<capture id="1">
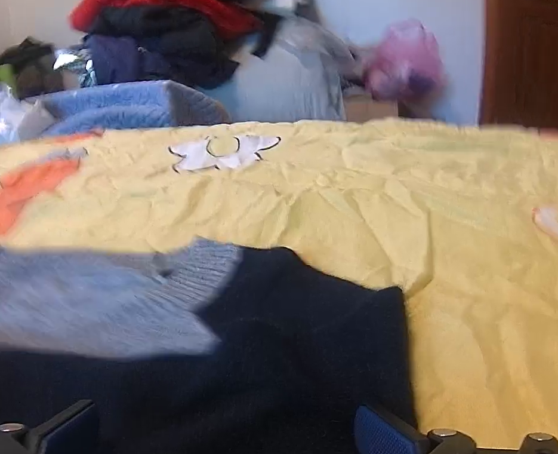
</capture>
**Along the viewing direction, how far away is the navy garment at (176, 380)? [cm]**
15.1 centimetres

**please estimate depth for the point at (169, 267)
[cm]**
23.9 centimetres

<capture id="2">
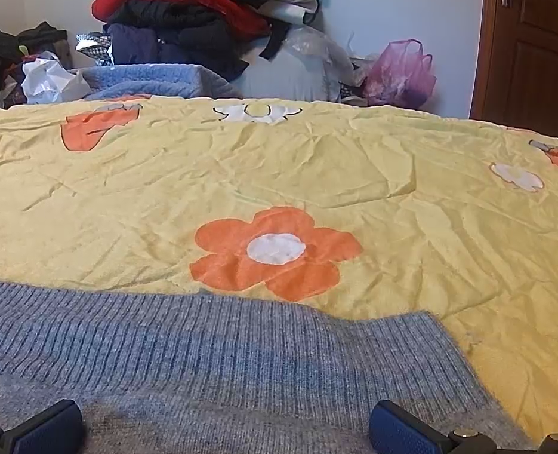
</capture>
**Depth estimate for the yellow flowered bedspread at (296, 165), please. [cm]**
36.9 centimetres

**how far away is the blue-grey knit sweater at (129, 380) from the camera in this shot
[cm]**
14.8 centimetres

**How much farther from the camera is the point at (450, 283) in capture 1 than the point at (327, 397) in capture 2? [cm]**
7.3 centimetres

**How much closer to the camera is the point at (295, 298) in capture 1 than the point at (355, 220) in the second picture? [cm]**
8.2 centimetres

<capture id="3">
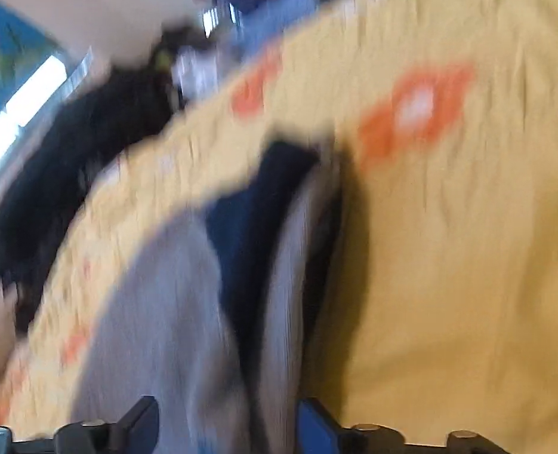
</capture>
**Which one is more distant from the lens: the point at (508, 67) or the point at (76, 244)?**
the point at (76, 244)

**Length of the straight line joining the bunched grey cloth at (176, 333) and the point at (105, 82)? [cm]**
92.4 centimetres

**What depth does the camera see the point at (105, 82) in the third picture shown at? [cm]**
98.9 centimetres

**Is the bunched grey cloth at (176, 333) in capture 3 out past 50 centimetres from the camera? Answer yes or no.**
no

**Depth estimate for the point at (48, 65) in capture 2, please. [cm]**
73.7 centimetres

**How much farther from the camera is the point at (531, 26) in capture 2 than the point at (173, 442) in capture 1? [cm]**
165.4 centimetres

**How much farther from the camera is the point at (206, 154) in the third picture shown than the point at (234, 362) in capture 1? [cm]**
39.4 centimetres

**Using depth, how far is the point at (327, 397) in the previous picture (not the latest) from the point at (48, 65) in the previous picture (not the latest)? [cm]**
83.6 centimetres

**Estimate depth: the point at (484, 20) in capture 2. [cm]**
186.4 centimetres

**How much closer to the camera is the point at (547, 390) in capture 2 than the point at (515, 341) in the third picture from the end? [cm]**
2.6 centimetres

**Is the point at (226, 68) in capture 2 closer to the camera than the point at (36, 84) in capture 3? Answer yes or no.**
yes

